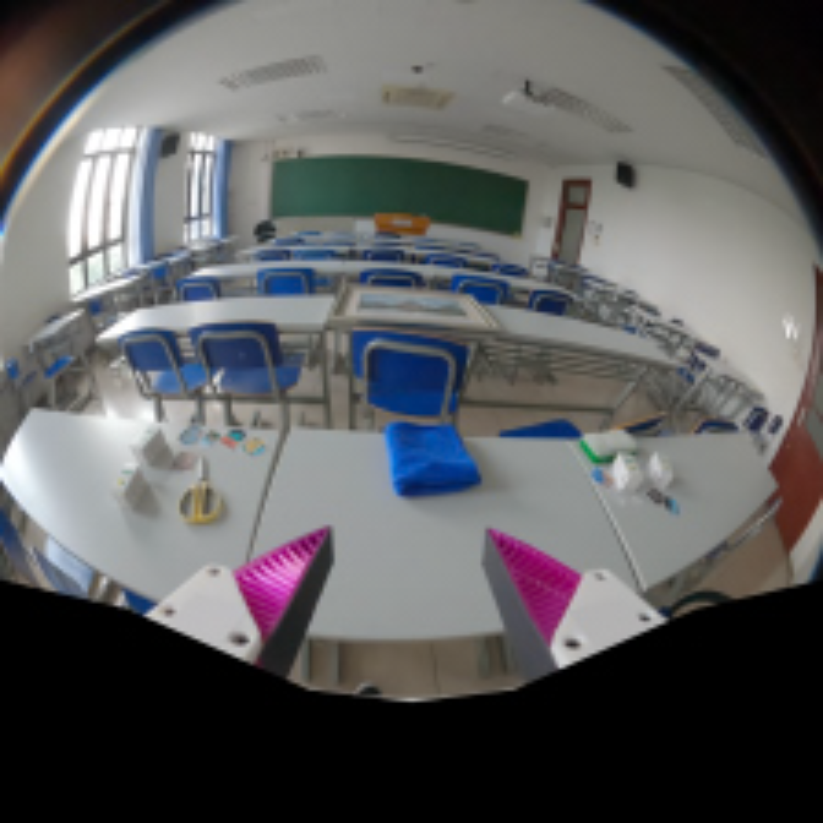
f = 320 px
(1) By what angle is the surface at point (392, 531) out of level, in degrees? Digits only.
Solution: 0
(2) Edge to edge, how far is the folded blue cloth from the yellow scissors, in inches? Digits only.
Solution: 11.1
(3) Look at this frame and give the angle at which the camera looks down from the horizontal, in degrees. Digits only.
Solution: 35
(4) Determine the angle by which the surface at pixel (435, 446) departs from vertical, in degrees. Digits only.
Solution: 84
